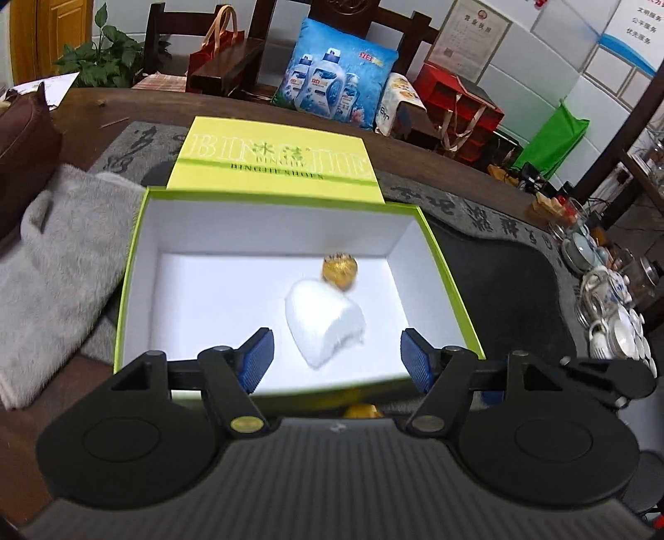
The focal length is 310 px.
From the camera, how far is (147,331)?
0.235 meters

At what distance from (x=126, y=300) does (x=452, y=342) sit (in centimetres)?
28.2

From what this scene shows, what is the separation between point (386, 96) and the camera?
105.6 centimetres

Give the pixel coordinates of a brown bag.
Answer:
(23, 137)

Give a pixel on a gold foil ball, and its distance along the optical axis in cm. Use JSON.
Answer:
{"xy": [339, 271], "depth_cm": 33.5}

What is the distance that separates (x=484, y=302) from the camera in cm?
42.5

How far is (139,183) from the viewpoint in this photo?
351 mm

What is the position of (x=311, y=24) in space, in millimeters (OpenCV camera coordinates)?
(-104, -910, 928)

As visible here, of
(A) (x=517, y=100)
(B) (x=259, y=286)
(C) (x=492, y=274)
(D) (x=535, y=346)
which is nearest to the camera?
(B) (x=259, y=286)

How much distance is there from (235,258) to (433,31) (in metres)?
1.263

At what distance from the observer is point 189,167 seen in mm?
349

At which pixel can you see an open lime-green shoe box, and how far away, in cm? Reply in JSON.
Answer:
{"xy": [133, 266], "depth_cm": 19.9}

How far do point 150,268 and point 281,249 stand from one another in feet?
0.481

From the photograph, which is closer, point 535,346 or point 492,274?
point 535,346

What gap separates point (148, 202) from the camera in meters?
0.238

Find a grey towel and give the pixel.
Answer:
(57,266)

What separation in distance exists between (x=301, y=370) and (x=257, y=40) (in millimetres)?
1278

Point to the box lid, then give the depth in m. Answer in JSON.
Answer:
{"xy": [273, 160], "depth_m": 0.409}

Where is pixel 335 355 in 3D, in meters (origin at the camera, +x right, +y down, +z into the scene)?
(-0.004, 0.093, 0.302)

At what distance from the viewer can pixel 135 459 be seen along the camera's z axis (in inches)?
1.68

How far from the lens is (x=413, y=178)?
55.5 cm

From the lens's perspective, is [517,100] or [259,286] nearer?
[259,286]
